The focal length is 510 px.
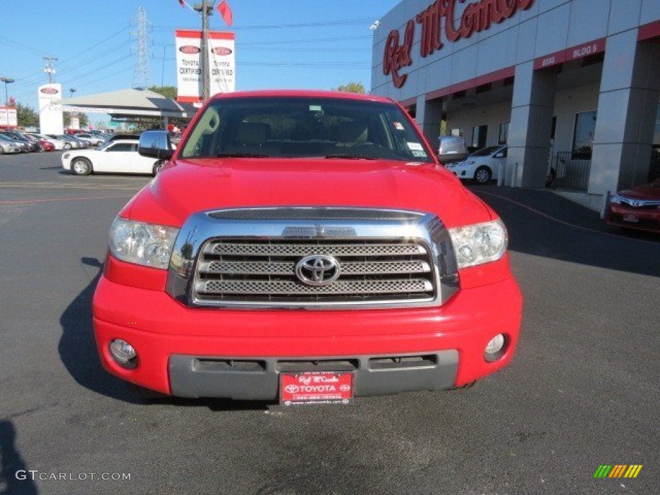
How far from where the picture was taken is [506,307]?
2.51 metres

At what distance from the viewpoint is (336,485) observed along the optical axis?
2332 mm

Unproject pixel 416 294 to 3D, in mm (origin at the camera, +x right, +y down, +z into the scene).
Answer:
(406, 224, 2410)

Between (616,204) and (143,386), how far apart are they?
983 cm

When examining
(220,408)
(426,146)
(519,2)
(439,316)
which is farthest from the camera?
(519,2)

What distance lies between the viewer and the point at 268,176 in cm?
273

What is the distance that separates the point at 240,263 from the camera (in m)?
2.34

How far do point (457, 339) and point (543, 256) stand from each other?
5658mm

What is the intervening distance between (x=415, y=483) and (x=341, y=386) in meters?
0.57

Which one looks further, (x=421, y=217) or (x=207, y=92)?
(x=207, y=92)

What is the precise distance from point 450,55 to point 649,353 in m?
19.1

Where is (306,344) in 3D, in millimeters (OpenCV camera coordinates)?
(-104, 430, 2262)

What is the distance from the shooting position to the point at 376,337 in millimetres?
2285

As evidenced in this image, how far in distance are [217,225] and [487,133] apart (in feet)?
86.6

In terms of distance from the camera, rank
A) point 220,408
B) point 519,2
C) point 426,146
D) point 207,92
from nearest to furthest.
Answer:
point 220,408 < point 426,146 < point 519,2 < point 207,92

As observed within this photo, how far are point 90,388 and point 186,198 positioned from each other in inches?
59.0

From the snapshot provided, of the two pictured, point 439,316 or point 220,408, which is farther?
point 220,408

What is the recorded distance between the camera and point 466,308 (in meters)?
2.40

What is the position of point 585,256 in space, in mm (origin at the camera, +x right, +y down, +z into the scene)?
(3789, 129, 7566)

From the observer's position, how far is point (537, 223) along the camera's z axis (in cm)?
1069

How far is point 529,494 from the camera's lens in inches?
90.5

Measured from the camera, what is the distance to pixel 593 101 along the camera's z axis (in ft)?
62.0

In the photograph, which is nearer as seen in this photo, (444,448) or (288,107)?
(444,448)
